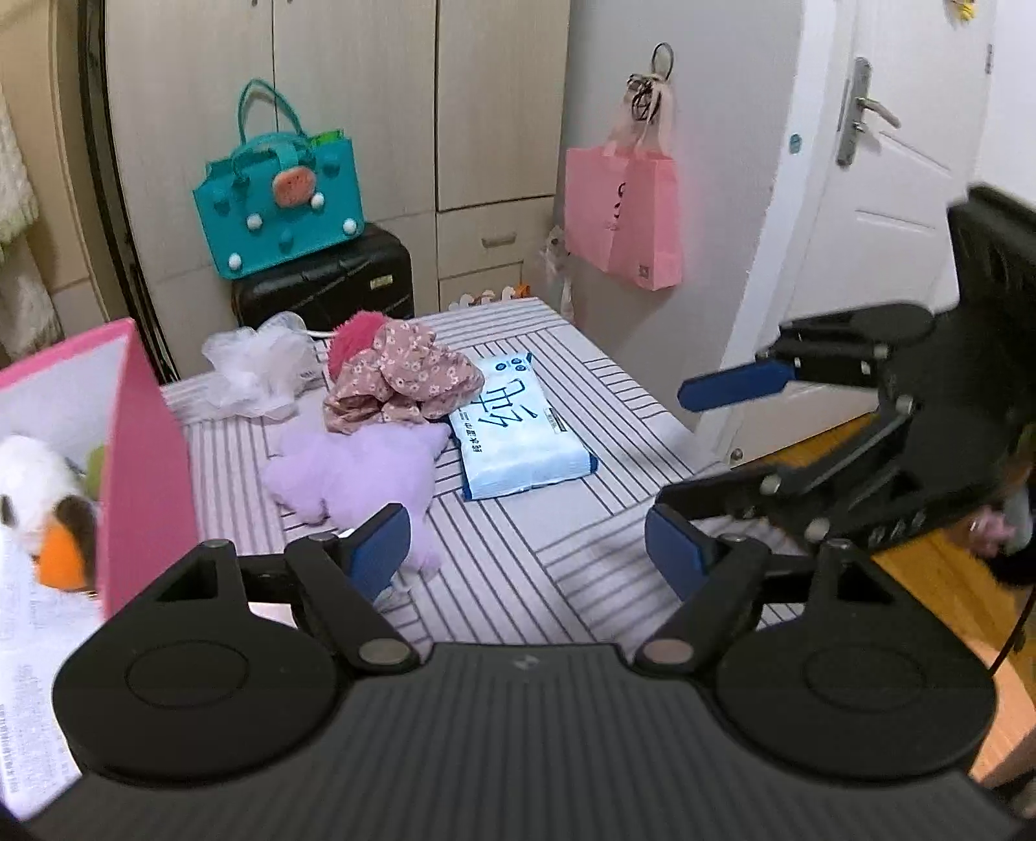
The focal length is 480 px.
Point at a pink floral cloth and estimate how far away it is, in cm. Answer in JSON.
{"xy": [408, 378], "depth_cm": 27.7}
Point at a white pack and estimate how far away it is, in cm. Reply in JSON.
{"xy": [516, 445], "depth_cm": 29.8}
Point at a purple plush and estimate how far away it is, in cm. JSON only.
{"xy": [336, 477], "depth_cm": 24.7}
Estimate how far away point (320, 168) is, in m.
0.73
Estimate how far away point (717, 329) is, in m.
0.87
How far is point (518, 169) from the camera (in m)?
1.13
